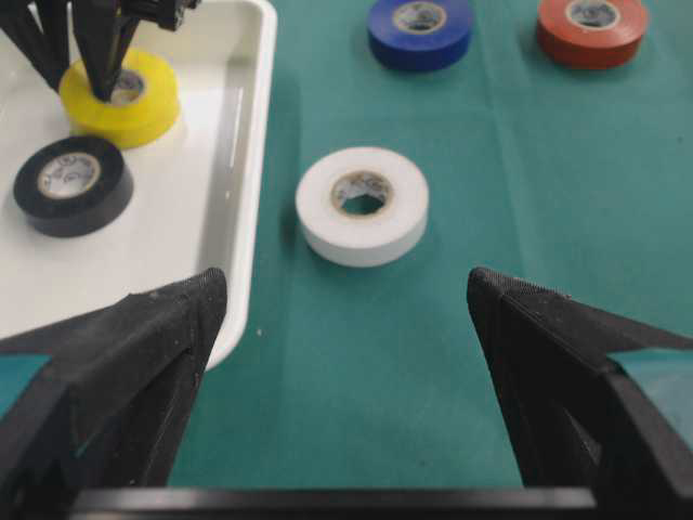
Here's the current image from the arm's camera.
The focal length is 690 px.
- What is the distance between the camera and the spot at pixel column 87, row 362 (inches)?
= 3.9
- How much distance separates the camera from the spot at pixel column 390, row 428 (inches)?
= 13.1
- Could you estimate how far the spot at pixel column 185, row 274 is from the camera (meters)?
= 0.393
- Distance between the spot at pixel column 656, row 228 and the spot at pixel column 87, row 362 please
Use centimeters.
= 36.6
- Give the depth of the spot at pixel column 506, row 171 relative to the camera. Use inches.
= 16.7
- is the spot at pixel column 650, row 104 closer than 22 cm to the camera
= No
